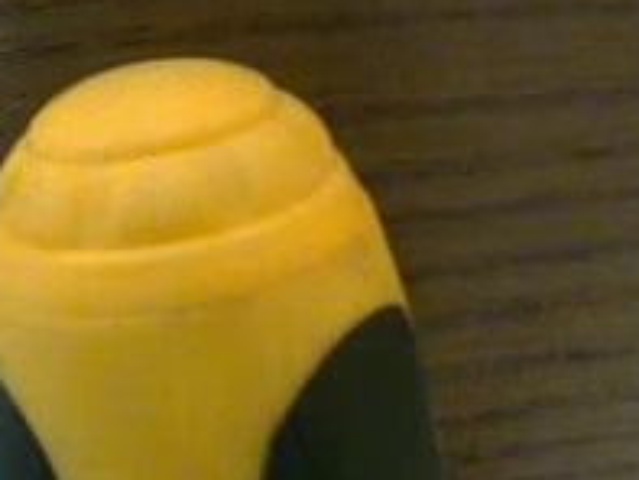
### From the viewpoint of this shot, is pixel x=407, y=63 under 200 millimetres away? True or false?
true

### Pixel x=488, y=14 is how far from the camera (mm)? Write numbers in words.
eighty-four millimetres

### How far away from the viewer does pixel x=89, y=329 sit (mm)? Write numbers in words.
sixty-six millimetres

